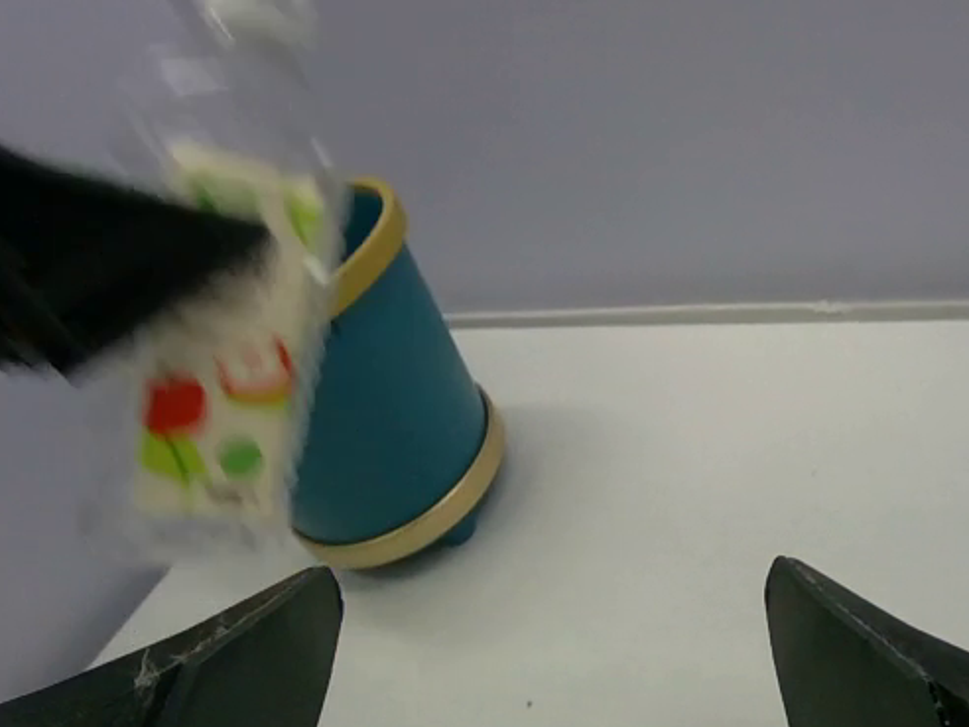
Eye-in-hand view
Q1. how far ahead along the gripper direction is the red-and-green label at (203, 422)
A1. 12.5 cm

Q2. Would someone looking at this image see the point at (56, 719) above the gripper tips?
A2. no

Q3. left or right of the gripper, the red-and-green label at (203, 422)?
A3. left

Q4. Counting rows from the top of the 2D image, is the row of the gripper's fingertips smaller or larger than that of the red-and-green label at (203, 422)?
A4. larger

